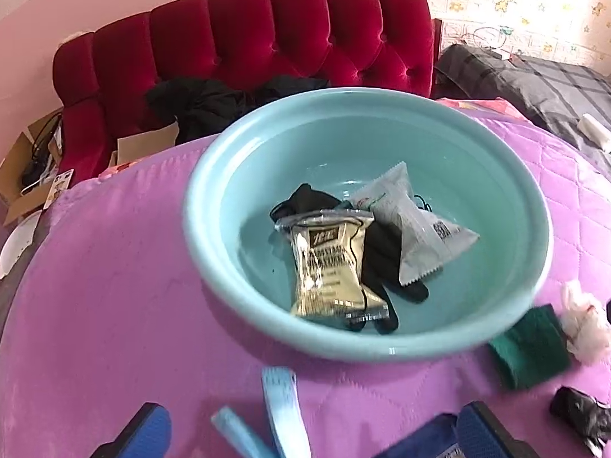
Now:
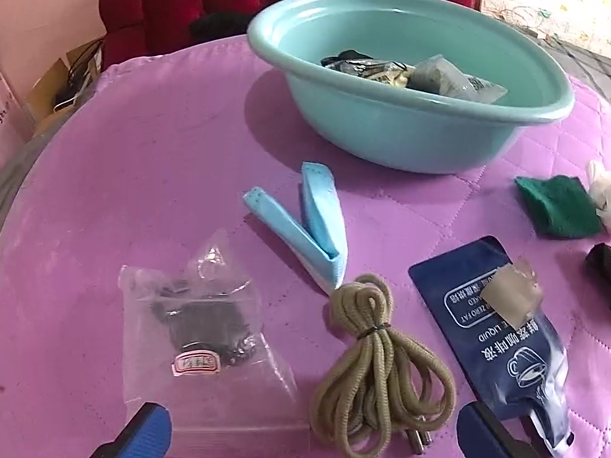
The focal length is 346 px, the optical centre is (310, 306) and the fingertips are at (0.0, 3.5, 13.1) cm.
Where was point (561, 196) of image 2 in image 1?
[529, 338]
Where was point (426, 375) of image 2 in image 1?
out of view
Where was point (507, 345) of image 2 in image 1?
out of view
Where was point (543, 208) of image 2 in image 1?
[507, 368]
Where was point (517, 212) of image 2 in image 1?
[482, 372]
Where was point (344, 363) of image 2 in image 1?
out of view
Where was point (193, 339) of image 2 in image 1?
out of view
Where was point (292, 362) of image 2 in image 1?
out of view
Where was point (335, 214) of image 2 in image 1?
[296, 438]
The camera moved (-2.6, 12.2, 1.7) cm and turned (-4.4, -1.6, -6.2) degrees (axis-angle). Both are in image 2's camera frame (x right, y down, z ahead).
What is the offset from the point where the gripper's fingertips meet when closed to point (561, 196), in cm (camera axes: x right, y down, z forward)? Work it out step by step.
Same point in image 1: (529, 338)
Lens distortion: too large to triangulate
Estimated depth ≈ 22.6 cm
Right of the camera ≈ 21.3 cm
Down from the camera ≈ -9.4 cm
Offset = (right, down, depth) − fingertips = (21.3, -9.4, 22.6) − (0.0, 3.5, 13.1) = (21.3, -12.9, 9.5) cm
Between the fingers? no
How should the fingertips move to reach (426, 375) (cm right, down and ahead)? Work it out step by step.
Same point in image 1: out of view, so can't triangulate
Estimated depth ≈ 17.4 cm
Right of the camera ≈ 6.1 cm
Down from the camera ≈ 3.6 cm
Offset = (right, down, depth) − fingertips = (6.1, 3.6, 17.4) − (0.0, 3.5, 13.1) = (6.1, 0.1, 4.3) cm
Between the fingers? no
